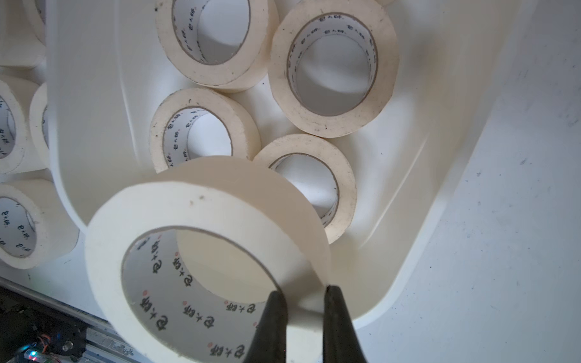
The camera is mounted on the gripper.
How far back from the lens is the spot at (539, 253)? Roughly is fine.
approx. 22 centimetres
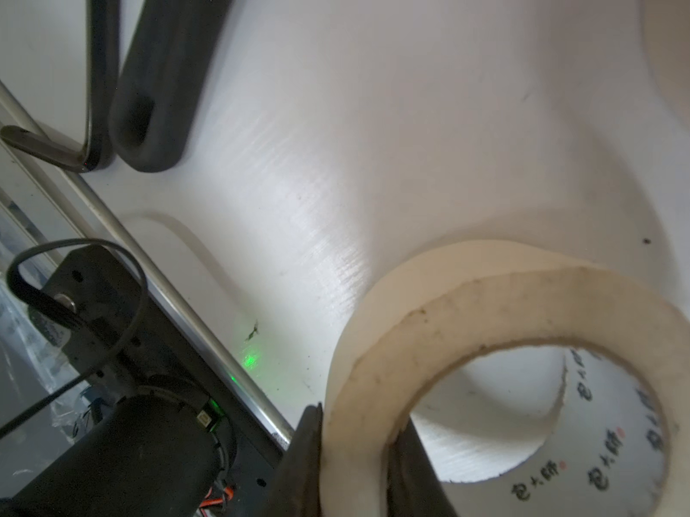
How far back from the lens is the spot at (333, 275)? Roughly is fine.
approx. 13 centimetres
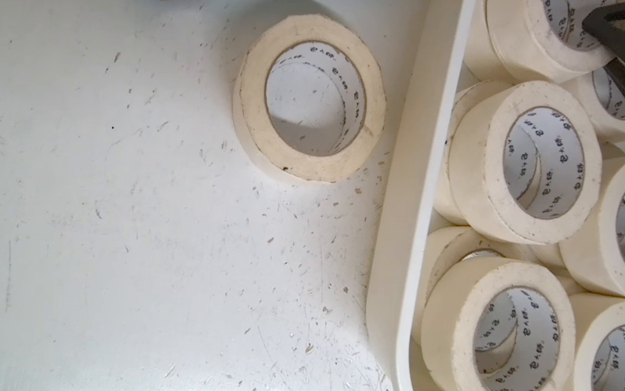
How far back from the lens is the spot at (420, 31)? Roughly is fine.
approx. 36 centimetres
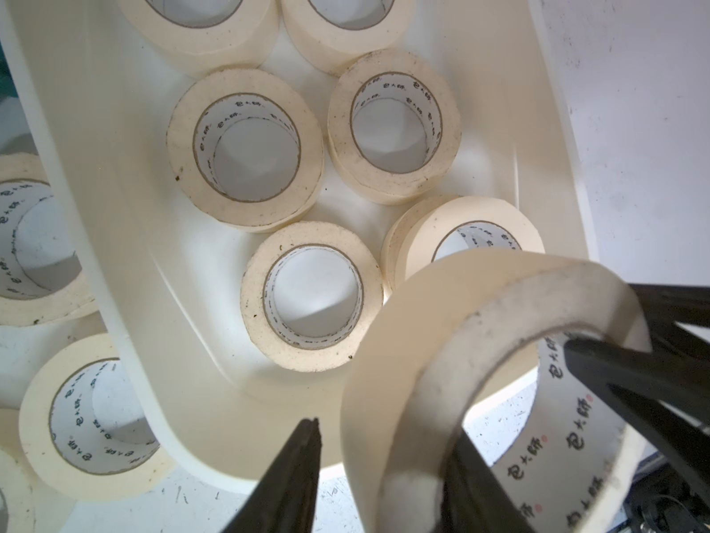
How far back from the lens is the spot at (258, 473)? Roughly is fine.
approx. 19 centimetres
